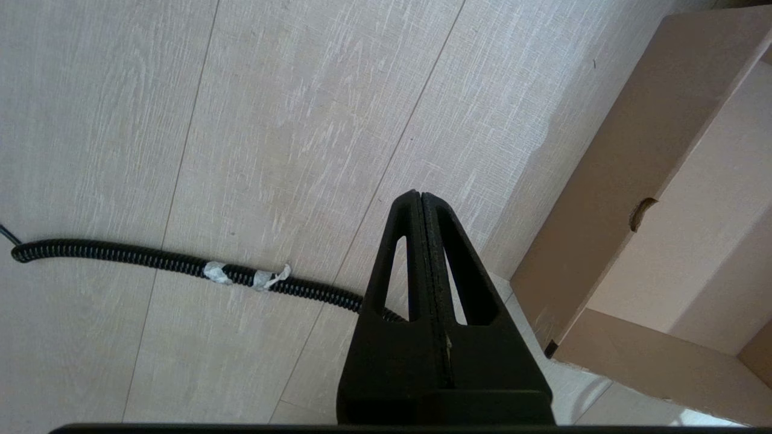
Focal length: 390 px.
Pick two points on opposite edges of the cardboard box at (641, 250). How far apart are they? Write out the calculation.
Real size ≈ 31.2 cm
Edges: (641, 56), (641, 392)
Size in pixels = 392 − 56 = 336 px
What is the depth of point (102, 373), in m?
0.569
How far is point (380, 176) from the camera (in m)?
0.429
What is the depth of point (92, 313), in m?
0.527
